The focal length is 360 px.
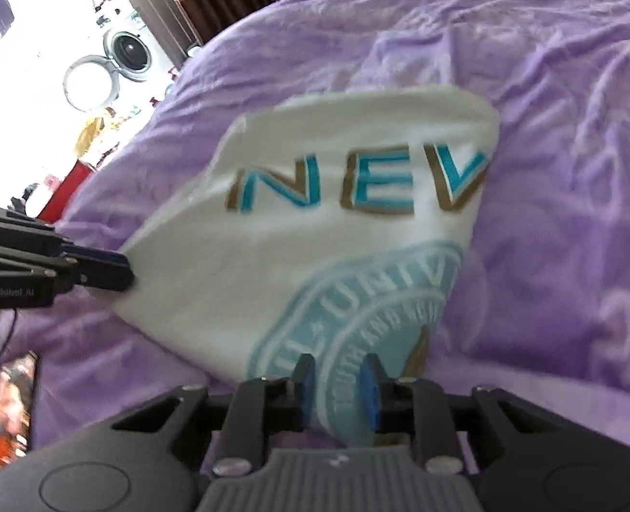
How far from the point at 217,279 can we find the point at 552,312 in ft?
0.717

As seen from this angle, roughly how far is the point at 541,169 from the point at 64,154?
328.1 cm

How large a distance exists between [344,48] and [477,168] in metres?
0.310

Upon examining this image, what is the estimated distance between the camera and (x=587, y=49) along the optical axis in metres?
0.297

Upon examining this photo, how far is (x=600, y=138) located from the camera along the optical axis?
9.48 inches

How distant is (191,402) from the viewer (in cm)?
8.0

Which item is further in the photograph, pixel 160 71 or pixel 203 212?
pixel 160 71

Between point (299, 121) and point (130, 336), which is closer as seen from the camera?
point (130, 336)

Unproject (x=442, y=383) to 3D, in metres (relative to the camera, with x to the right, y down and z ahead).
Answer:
(0.073, 0.073, 0.191)

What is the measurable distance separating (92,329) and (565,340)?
0.354 meters

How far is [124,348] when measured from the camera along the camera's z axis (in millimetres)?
247

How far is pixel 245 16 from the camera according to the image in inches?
57.58

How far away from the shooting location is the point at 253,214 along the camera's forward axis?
0.262 metres

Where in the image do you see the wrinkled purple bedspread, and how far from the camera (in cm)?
(608, 193), 21.3 cm

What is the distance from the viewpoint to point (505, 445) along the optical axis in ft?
0.183

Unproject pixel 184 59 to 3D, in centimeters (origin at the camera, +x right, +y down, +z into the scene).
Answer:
(-80.2, -119.4, 186.8)

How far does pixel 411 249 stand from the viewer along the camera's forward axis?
21.6 centimetres

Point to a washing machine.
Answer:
(129,50)

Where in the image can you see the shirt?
(343, 222)

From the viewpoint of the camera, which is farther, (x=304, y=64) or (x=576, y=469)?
(x=304, y=64)

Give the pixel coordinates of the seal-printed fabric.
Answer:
[357,319]
